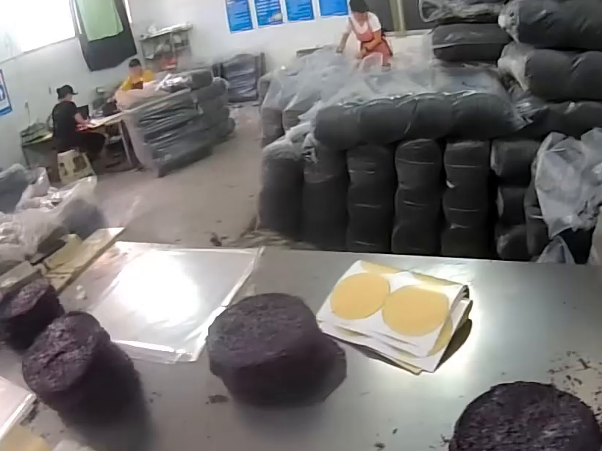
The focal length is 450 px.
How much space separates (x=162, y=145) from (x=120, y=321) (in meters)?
3.441

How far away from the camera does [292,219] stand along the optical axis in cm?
212.4

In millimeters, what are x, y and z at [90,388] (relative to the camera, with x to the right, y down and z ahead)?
(-439, 323, 809)

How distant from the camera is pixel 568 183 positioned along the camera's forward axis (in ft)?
4.196

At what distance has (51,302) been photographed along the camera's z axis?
1.147 m

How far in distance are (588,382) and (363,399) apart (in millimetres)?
421

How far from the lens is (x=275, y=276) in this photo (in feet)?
3.907

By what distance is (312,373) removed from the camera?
0.760m

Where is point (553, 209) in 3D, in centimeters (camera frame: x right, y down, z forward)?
(81.1, -6.3, 130.0)

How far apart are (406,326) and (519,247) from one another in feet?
3.544

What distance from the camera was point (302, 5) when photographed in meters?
6.487

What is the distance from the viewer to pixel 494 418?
1.834 ft

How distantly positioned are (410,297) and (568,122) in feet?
3.690

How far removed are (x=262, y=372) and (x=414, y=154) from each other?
4.198ft

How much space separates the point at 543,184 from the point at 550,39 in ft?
1.749

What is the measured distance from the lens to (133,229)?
1694mm

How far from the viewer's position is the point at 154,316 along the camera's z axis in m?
1.179

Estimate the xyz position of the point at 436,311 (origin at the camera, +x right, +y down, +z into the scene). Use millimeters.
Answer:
(269, 171, 862)
